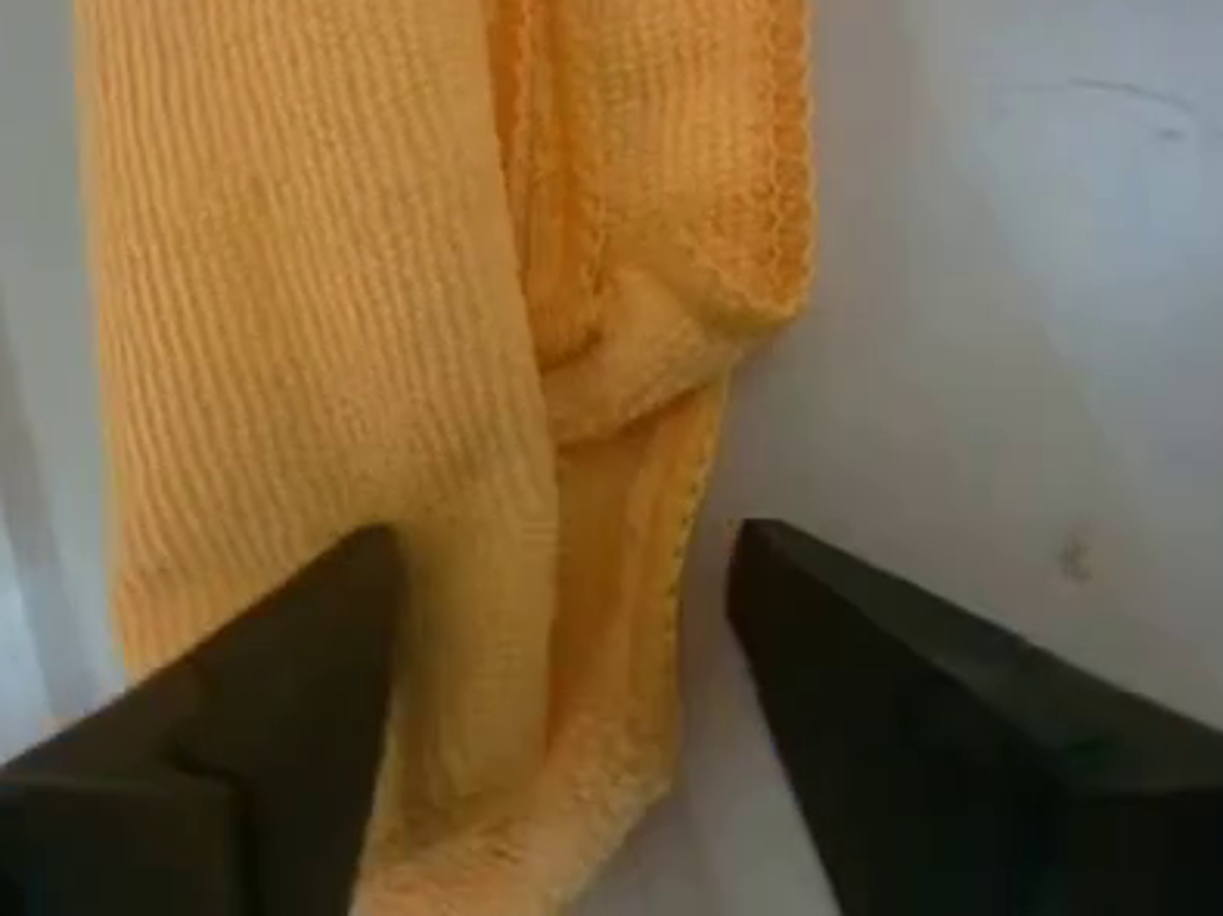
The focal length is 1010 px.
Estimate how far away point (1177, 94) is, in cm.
9.3
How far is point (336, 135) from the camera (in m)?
0.102
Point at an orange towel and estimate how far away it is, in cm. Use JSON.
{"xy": [442, 29], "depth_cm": 10.1}
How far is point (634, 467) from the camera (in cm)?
10.7
